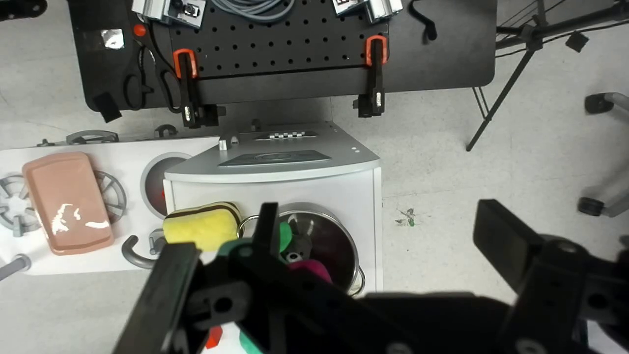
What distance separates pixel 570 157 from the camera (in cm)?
122.9

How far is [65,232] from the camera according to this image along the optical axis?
80.1 centimetres

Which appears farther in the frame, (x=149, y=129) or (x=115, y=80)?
(x=149, y=129)

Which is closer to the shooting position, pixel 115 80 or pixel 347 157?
pixel 347 157

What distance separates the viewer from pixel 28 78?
3.943 ft

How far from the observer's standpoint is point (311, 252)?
42.6 cm

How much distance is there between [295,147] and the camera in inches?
22.16

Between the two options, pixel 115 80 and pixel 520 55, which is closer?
pixel 115 80

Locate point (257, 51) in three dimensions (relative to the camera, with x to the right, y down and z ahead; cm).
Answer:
(-7.9, -17.7, 50.7)

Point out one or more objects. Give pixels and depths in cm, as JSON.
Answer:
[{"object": "black table", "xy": [295, 83], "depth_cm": 52.3}, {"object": "pot", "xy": [334, 246], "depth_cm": 41.1}, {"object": "pink tray", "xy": [74, 206], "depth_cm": 79.0}]

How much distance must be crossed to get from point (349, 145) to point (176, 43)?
287 mm

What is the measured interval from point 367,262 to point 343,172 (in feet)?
0.407

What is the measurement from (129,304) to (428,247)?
1.118 meters

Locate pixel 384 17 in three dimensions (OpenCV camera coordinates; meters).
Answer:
(0.094, -0.213, 0.480)

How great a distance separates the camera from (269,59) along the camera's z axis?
0.509 meters

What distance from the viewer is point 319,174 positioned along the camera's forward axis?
38.3 centimetres

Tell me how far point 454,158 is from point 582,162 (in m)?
0.440

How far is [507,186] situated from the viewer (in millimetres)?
1248
